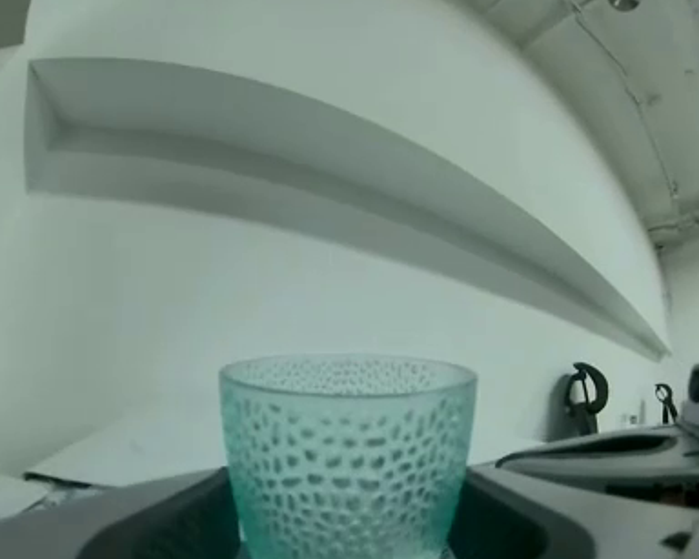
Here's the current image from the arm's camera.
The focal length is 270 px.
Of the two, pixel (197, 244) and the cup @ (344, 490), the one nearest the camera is the cup @ (344, 490).
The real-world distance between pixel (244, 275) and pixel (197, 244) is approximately 0.092 m.
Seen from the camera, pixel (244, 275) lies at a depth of 0.436 m.
